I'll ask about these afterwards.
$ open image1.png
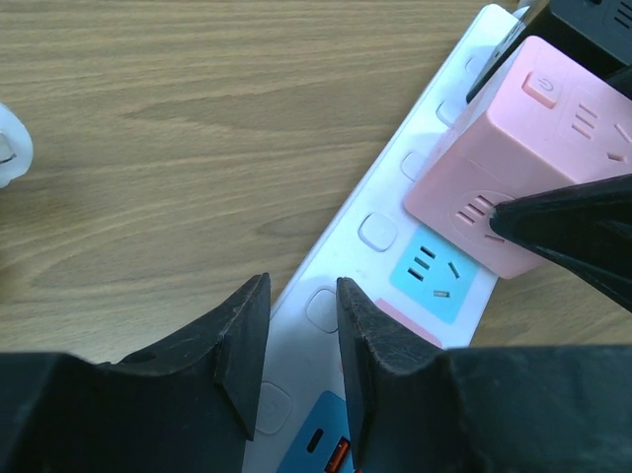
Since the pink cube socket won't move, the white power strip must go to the right in the image to meet it.
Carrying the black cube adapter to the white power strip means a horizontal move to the left in the frame.
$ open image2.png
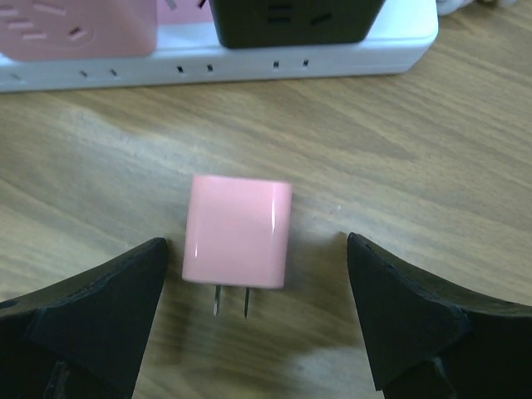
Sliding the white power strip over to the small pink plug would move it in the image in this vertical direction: down.
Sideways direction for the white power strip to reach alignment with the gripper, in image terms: right.
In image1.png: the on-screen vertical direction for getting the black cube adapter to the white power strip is down
